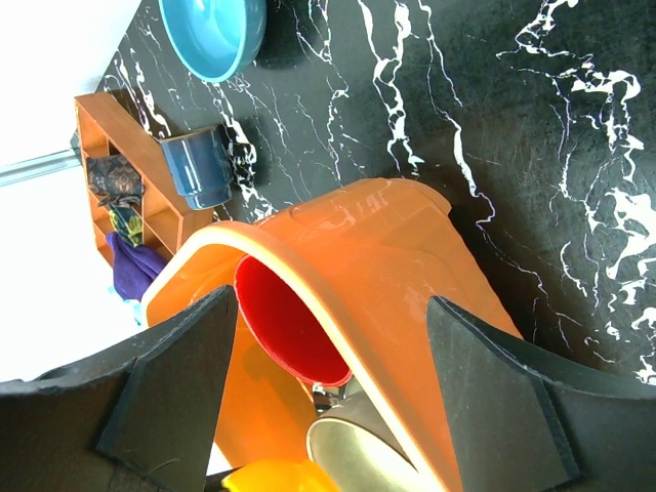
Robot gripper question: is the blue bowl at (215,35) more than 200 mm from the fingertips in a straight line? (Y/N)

Y

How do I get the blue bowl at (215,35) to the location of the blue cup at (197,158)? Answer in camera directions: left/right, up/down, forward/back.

left by 33 mm, down by 103 mm, forward by 50 mm

